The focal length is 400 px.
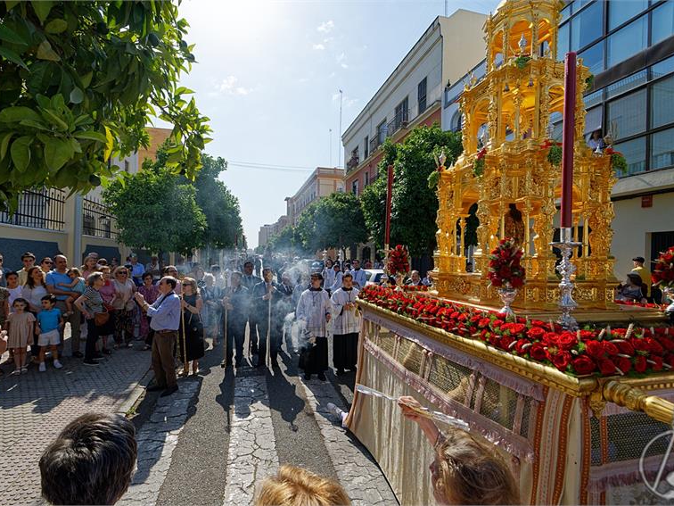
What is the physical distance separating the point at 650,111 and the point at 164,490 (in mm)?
13258

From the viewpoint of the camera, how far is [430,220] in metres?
14.6

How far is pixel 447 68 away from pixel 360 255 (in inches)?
689

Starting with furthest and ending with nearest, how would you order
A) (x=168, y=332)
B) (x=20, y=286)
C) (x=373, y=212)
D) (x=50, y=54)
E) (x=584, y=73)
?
(x=373, y=212) > (x=20, y=286) > (x=168, y=332) > (x=584, y=73) > (x=50, y=54)

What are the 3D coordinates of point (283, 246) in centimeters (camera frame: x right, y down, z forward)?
(-723, -83, 5463)

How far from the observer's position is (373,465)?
4.21 m

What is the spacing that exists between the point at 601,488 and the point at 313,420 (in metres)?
3.76

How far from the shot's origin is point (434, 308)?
11.5 feet

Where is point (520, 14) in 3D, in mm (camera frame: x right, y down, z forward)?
(1919, -2497, 4288)

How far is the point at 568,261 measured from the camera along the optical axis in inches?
104

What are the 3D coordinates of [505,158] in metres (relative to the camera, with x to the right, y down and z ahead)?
(1.62, -0.91, 3.95)

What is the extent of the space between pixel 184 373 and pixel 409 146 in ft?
37.8

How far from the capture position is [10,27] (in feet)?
5.33

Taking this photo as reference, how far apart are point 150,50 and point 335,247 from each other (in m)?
27.3

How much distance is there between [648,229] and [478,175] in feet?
32.2

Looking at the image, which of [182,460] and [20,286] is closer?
[182,460]

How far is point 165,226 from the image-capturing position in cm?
1581

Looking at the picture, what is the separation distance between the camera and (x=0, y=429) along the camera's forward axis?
4622 millimetres

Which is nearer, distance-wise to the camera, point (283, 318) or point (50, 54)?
point (50, 54)

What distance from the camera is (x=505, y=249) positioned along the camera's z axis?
314 cm

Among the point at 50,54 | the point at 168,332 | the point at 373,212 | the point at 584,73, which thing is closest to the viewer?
the point at 50,54

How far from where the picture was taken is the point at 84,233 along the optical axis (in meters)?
15.8

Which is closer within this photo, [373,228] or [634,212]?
[634,212]
